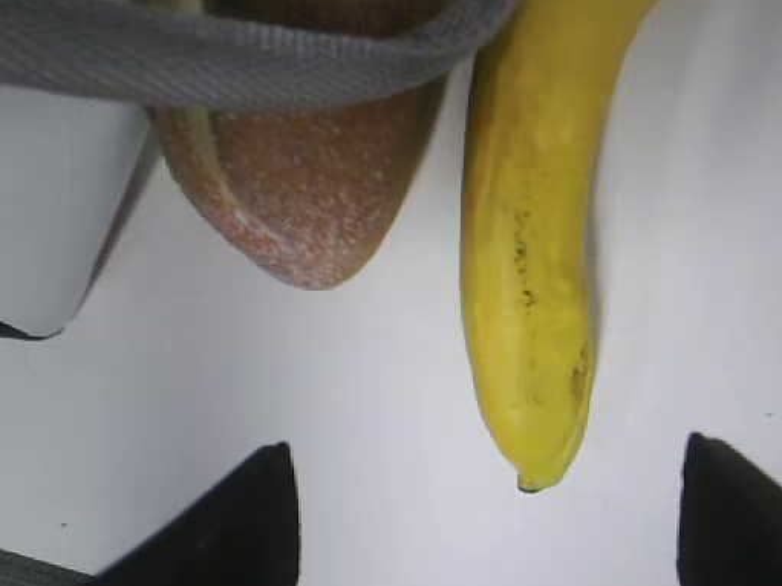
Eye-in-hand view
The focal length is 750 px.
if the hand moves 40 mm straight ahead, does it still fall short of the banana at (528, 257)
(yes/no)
yes

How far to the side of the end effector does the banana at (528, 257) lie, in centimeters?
1.3 to the right

